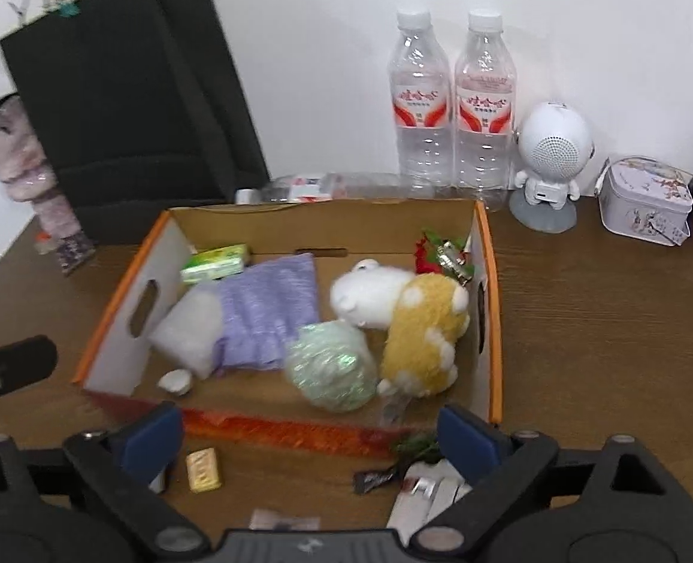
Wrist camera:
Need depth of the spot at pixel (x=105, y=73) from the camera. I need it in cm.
36.8
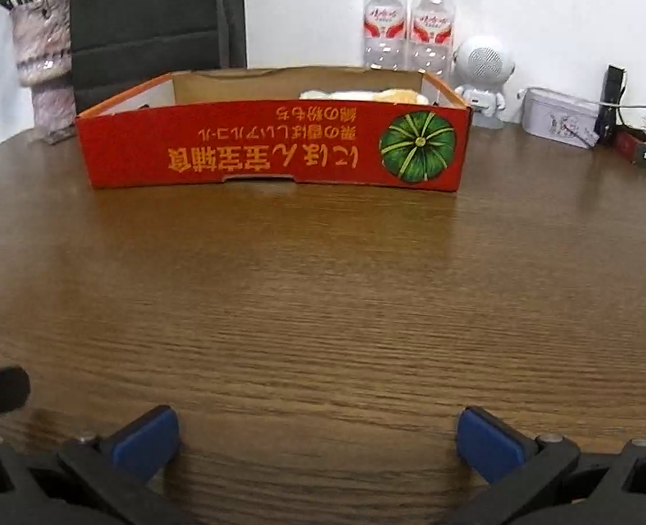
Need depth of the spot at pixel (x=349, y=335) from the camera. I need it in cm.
19.2
